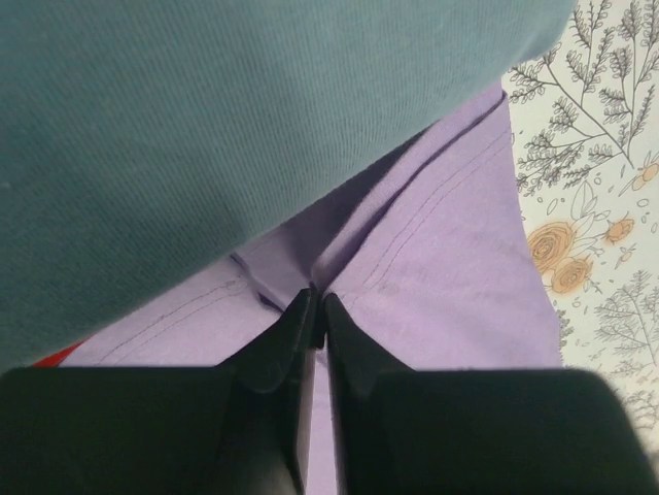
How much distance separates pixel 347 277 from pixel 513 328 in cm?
13.8

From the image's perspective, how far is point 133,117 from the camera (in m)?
0.053

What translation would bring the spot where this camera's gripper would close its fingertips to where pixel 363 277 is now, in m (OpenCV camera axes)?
(0.021, -0.006, 0.040)

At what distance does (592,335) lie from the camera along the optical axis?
311mm

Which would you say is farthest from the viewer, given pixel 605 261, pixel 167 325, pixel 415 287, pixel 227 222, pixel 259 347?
pixel 605 261

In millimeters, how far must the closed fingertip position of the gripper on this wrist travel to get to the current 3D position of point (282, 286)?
35

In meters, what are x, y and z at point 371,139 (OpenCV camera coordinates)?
(0.009, -0.020, 0.072)

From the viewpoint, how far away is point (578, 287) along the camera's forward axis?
0.268 m

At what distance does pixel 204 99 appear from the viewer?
55 millimetres

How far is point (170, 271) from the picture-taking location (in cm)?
7.4

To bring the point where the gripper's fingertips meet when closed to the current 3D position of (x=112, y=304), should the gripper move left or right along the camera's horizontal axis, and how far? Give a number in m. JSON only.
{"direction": "left", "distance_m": 0.037}

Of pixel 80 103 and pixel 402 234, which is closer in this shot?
pixel 80 103

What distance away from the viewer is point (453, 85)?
7.3cm

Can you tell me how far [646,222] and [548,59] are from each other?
5.89 inches

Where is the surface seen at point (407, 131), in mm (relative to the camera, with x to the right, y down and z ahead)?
(16, -23, 77)

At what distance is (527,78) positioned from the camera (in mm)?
172

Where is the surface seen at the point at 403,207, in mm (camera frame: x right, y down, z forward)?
(37, -20, 182)

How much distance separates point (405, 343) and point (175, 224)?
183mm

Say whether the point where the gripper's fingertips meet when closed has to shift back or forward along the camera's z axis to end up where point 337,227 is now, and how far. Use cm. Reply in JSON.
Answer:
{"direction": "forward", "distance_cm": 2.5}

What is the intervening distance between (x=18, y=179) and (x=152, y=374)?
38 millimetres

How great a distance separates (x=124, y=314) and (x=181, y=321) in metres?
0.102

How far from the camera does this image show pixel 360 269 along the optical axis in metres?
0.186

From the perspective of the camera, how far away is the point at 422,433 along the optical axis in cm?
3.3

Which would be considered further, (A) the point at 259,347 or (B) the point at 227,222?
(A) the point at 259,347

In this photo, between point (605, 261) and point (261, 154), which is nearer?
point (261, 154)

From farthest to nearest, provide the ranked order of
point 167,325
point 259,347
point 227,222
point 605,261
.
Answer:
1. point 605,261
2. point 167,325
3. point 259,347
4. point 227,222

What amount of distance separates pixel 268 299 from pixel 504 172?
0.128 m
